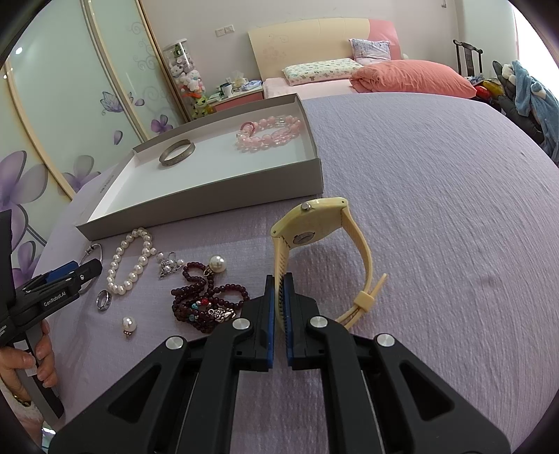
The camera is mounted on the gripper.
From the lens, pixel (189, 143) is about 0.327 m away.
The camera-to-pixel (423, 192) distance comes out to 0.155 m.
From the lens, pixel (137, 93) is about 1.157 m away.
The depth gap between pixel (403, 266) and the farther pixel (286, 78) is 1.492 m.
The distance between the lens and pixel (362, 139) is 0.223 m.
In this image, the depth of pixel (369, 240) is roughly 0.140 m.
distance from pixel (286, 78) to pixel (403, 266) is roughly 2.024 m
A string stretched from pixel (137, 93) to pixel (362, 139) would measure 1.781 m.
